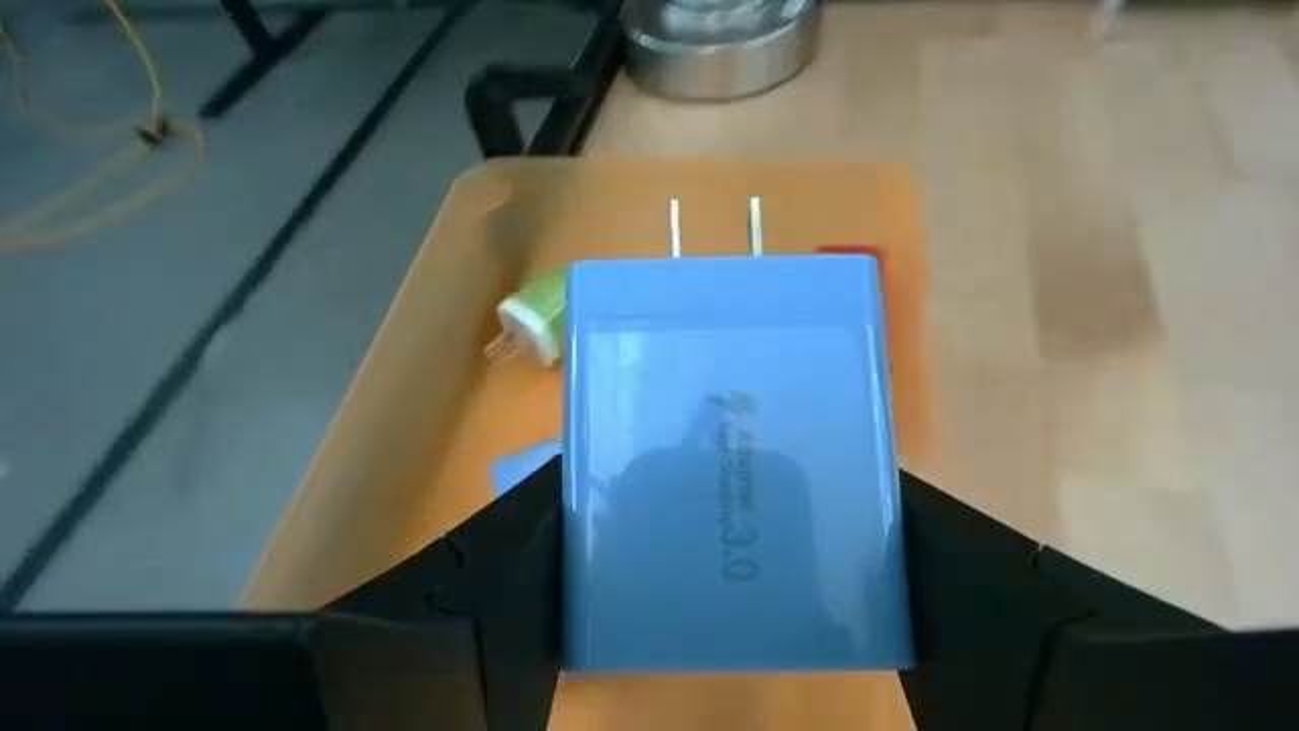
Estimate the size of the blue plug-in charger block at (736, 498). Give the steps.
Real size ≈ 5.4 cm
Opposite edges: (732, 259), (739, 671)
Apparent size = √((739 - 732)² + (671 - 259)²) = 412 px
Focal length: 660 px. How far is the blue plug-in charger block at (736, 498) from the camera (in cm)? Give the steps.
Depth = focal length · real size / apparent size = 660 · 5.4 / 412 = 8.7 cm
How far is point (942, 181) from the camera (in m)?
0.338
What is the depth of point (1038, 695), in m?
0.061
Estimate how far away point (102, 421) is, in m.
1.467
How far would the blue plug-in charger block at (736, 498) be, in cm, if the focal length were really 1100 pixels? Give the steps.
Depth = focal length · real size / apparent size = 1100 · 5.4 / 412 = 14.4 cm
